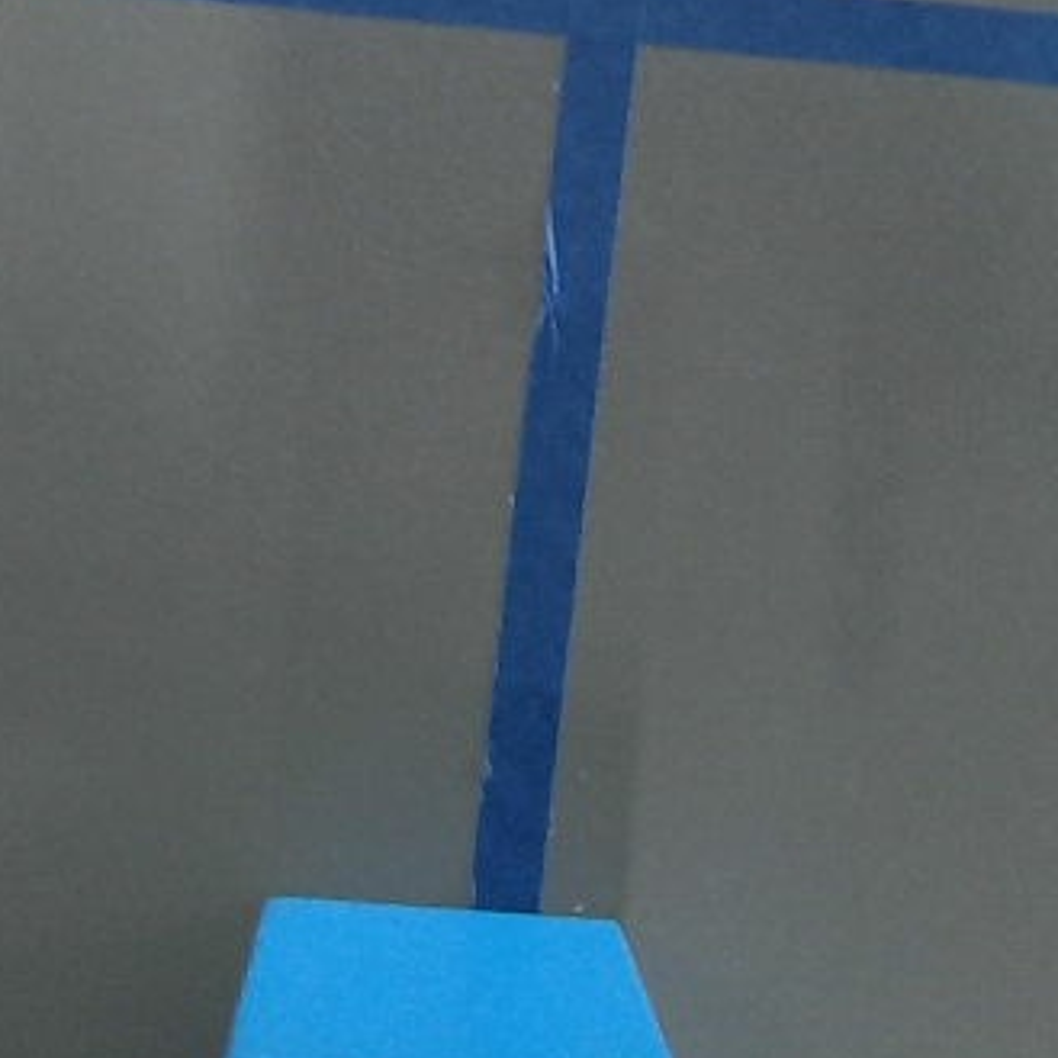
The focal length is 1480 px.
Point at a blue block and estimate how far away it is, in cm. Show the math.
Location: (393, 1030)
Endpoints: (236, 1025), (657, 1025)
Apparent size = 657 - 236 = 421 px
Physical size: about 5.0 cm
Depth = focal length * physical size / apparent size = 1480 * 5.0 / 421 = 17.6 cm
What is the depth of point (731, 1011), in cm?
21.3
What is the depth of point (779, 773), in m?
0.212
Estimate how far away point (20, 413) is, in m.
0.211
